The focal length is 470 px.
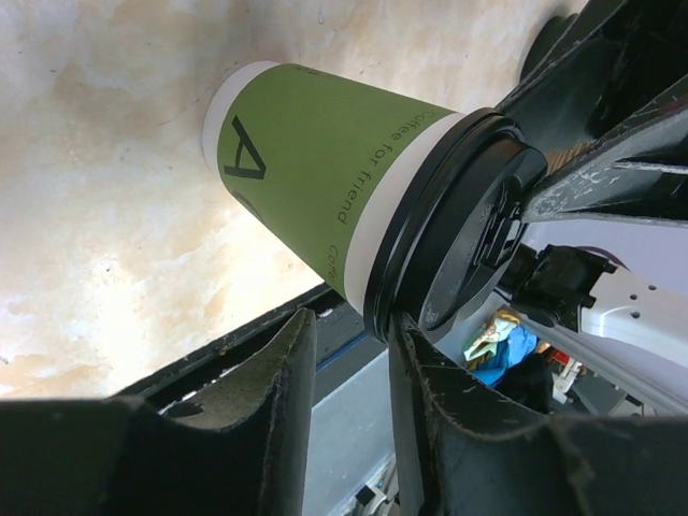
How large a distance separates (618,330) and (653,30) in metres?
0.362

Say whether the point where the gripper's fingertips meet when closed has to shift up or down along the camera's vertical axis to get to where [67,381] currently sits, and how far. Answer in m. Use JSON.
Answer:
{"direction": "down", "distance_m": 0.036}

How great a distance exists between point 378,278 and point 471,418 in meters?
0.077

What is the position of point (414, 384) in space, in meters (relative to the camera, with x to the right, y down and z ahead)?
(0.013, 0.024, 0.088)

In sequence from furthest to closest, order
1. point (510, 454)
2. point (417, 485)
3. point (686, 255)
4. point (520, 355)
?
1. point (520, 355)
2. point (686, 255)
3. point (417, 485)
4. point (510, 454)

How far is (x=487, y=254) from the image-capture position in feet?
0.535

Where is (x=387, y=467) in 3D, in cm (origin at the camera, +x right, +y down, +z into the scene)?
(8.0, 38.4, 84.8)

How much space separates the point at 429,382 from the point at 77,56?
0.145m

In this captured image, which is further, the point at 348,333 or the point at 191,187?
the point at 348,333

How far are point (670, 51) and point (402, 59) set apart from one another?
13.8cm

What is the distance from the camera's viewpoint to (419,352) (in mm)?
103

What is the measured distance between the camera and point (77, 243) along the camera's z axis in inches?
7.06

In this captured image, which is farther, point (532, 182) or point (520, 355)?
point (520, 355)

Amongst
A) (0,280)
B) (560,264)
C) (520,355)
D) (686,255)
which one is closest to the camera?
(0,280)

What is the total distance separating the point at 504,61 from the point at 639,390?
612 mm

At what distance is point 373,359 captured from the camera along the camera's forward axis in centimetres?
49.8

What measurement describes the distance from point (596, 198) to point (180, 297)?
0.194 m

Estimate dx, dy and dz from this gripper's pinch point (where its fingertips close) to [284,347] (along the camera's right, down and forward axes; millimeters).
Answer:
(-15, 1, -43)

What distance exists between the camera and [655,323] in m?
0.440

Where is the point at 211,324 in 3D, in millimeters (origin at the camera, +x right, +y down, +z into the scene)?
(-76, 38, 268)

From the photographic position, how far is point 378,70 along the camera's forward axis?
264mm

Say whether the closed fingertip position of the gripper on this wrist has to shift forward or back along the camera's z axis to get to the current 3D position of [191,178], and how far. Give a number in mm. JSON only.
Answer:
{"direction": "forward", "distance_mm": 55}

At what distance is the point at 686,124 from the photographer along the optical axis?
0.510 feet

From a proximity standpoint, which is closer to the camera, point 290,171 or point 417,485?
point 417,485

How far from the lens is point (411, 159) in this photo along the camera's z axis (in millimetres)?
137

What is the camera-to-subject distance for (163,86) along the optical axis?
17.3 cm

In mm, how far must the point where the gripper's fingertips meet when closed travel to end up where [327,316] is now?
224
